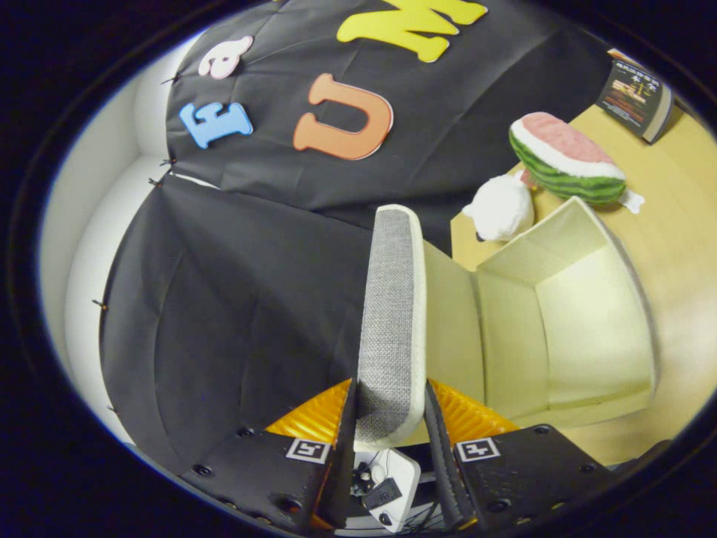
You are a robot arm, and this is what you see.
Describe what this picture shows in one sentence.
A gripper holds the grey fabric lid of an open cream box on a wooden table, with plush toys and a book nearby and colourful letters on a black sheet behind.

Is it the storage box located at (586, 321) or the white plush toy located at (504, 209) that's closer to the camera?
From the camera's viewpoint, the closer of the storage box located at (586, 321) and the white plush toy located at (504, 209) is the storage box.

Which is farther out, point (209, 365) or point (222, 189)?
Of point (209, 365) and point (222, 189), the one with the larger depth is point (222, 189).

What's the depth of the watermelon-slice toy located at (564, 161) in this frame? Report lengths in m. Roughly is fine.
The z-distance from the camera to the watermelon-slice toy located at (564, 161) is 0.24 metres.

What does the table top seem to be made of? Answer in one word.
Wood

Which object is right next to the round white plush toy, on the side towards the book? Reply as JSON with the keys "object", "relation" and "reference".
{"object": "watermelon plush", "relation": "next to", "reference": "round white plush toy"}

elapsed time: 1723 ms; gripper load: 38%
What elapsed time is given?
1723 ms

